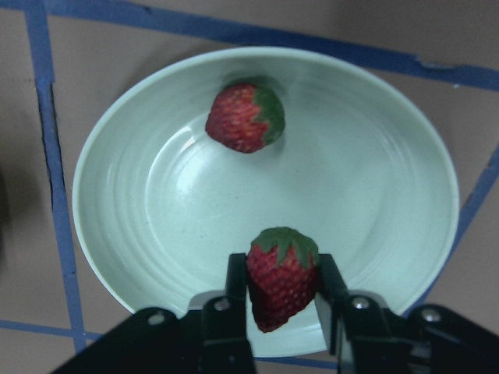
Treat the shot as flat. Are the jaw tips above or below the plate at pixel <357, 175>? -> Below.
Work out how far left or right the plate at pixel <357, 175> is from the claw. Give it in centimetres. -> 4.2 centimetres right.
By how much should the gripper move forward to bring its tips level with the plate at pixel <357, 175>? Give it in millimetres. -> 45 millimetres.
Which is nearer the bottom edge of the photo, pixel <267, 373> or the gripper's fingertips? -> Pixel <267, 373>.
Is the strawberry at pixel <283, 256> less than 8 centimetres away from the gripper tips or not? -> Yes.
